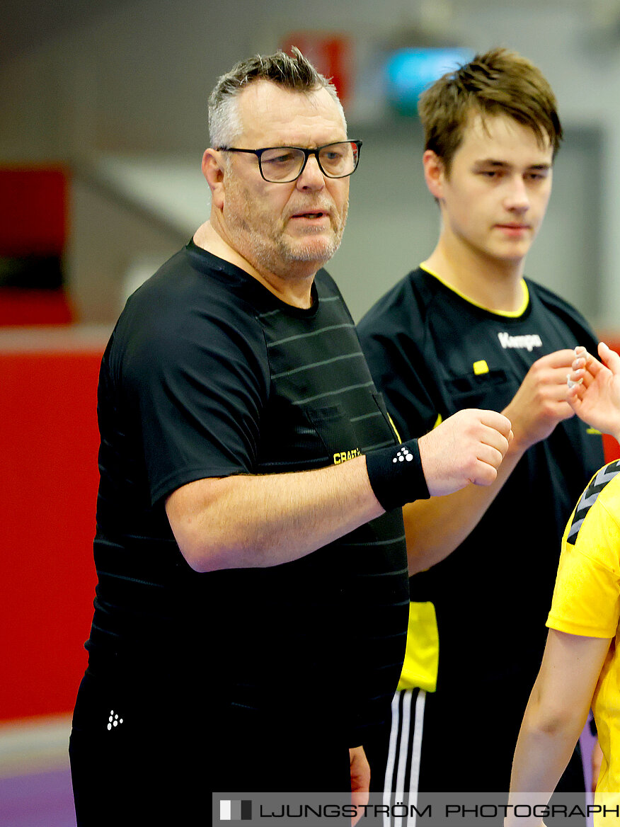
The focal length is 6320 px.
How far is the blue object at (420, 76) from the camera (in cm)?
2338.1
